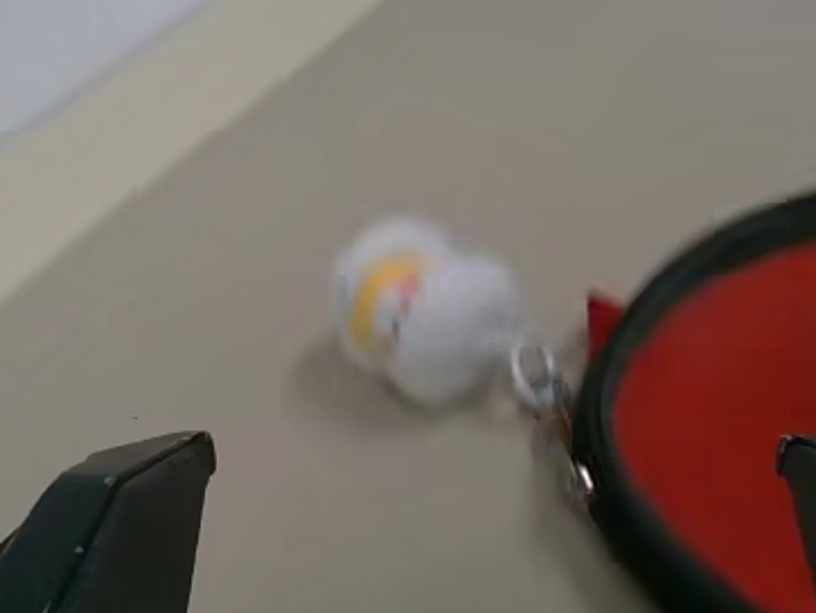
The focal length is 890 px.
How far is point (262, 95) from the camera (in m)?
0.497
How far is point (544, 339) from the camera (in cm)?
28.0
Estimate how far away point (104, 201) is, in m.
0.458
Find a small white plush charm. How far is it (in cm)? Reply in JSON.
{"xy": [420, 314], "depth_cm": 25.5}
